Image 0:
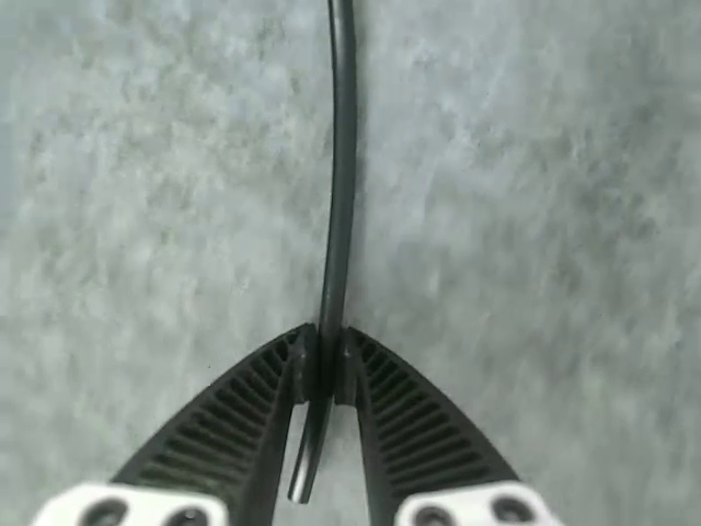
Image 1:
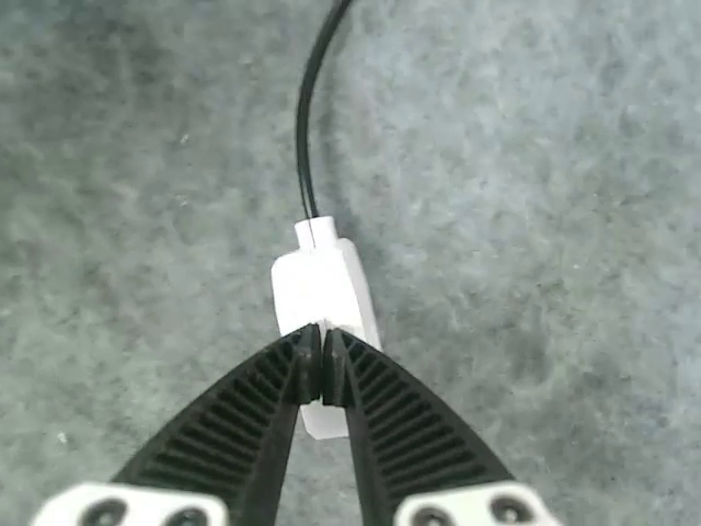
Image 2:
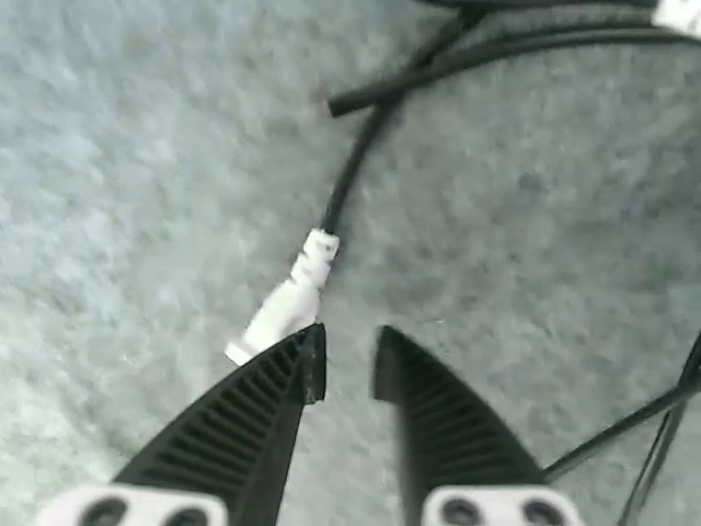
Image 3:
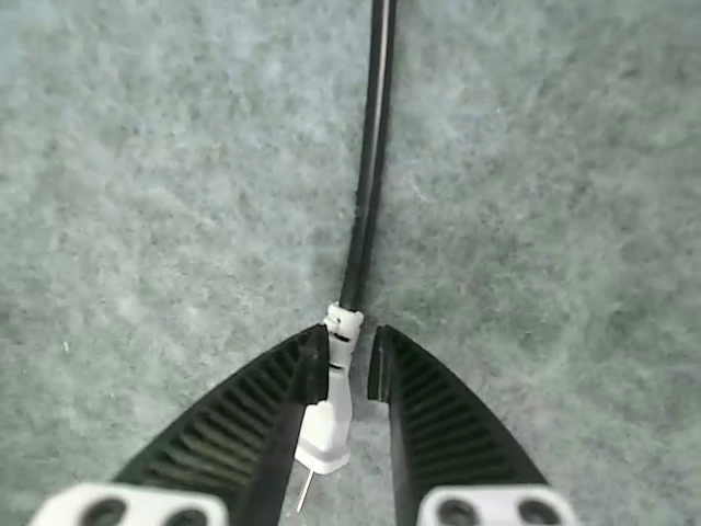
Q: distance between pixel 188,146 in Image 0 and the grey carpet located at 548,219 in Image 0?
My estimate is 90 millimeters.
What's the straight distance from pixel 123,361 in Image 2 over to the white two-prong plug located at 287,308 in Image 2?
About 58 millimeters.
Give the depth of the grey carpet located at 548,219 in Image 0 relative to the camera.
127 millimeters.
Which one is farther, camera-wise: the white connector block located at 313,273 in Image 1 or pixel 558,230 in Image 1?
That would be pixel 558,230 in Image 1.
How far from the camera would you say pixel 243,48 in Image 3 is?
Roughly 113 millimeters from the viewpoint.
